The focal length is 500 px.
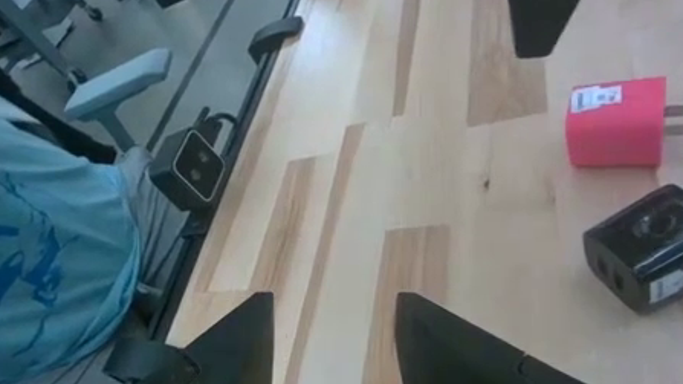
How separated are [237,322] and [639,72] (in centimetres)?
29.4

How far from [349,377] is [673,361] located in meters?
0.133

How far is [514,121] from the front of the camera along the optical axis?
0.312 m

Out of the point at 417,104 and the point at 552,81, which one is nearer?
the point at 552,81

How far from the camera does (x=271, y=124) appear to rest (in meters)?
0.422

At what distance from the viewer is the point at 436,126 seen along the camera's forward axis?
33.6cm

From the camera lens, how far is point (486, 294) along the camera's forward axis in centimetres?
24.5

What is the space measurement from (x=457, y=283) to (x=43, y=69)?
372.5cm

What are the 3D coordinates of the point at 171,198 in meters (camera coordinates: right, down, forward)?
(-0.127, 0.004, 0.360)

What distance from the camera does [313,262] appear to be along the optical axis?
302 millimetres

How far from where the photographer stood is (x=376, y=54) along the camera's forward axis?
423 millimetres

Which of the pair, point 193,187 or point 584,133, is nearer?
point 584,133

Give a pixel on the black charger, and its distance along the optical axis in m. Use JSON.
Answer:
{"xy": [657, 247], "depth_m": 0.196}

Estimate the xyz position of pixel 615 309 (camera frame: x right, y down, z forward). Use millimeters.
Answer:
(115, 50, 218)

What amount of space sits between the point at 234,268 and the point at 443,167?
150mm

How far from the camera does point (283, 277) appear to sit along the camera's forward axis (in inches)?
11.96

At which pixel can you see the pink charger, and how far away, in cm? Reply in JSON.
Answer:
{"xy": [616, 118], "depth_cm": 24.3}

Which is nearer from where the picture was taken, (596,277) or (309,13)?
(596,277)

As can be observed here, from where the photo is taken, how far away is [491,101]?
0.331m
